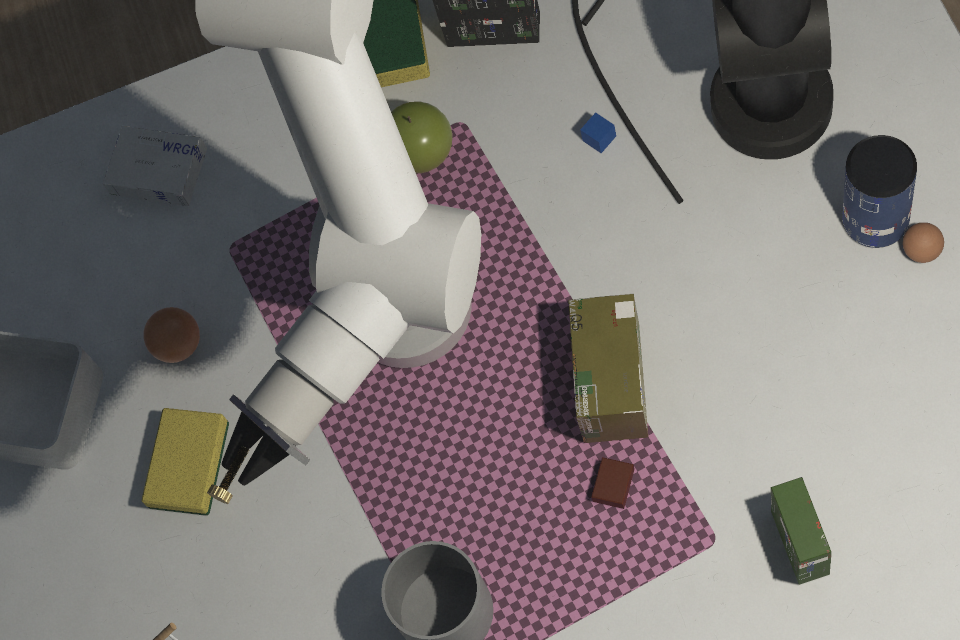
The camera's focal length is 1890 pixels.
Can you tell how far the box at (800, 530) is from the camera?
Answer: around 1.70 m
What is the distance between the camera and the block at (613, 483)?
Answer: around 1.81 m
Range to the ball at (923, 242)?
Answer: around 1.83 m
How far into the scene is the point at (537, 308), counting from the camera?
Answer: around 1.91 m
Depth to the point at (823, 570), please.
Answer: around 1.74 m
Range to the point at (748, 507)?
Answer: around 1.80 m
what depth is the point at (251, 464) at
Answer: around 1.49 m
